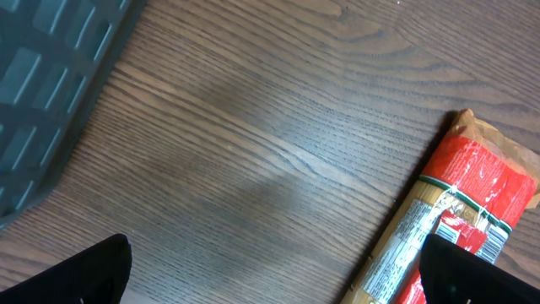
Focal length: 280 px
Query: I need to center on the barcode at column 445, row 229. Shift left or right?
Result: right
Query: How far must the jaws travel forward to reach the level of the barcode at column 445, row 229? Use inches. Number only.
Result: 3.3
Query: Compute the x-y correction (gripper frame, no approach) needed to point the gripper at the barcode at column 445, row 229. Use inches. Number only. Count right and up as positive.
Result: 5.1, -2.6
